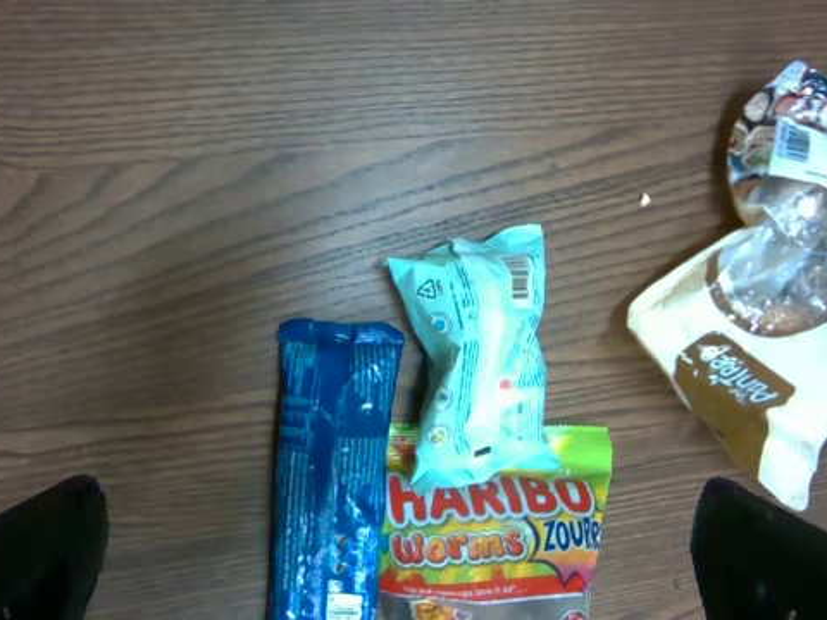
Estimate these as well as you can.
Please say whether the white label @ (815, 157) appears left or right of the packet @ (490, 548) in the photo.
right

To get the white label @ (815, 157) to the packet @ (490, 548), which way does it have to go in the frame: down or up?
down

